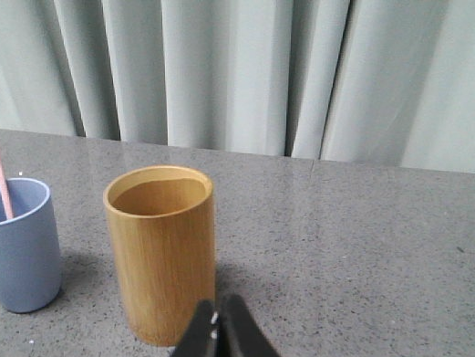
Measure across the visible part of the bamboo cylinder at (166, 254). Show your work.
Real size ≈ 7.7 cm
Edge pixels: (116, 264), (214, 245)
Apparent size = √((214 − 116)² + (264 − 245)²) = 100 px
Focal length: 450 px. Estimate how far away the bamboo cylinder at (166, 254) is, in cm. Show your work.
Distance = focal length × real size / apparent size = 450 × 7.7 / 100 = 34.6 cm
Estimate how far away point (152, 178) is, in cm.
36.8
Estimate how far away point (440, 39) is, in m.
0.575
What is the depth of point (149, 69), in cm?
70.7
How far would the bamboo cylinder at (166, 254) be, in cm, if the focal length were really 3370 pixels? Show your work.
Distance = focal length × real size / apparent size = 3370 × 7.7 / 100 = 259.5 cm
